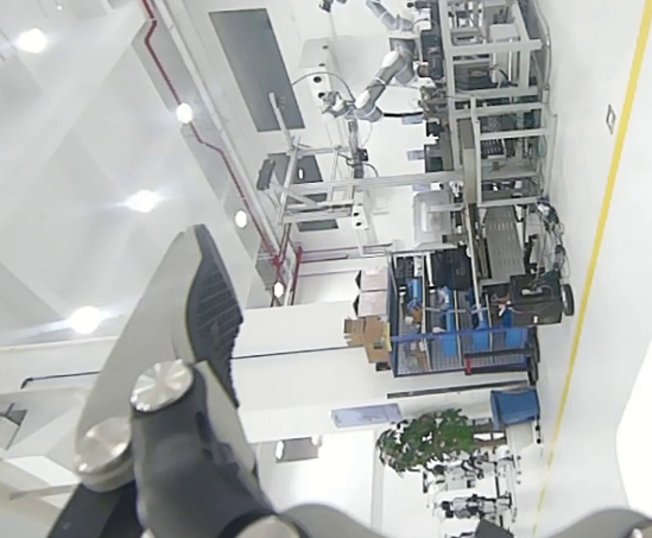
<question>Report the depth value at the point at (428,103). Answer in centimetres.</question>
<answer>Around 396.4 centimetres</answer>
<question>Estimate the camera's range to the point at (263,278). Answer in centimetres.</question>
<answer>Around 843.3 centimetres</answer>
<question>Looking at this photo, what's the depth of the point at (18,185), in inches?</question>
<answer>Around 202.3 inches</answer>
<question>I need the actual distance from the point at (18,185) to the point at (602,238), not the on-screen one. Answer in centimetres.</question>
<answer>Around 467.9 centimetres</answer>
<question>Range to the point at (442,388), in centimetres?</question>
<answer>Around 600.0 centimetres</answer>
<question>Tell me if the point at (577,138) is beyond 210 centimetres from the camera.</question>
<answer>Yes</answer>
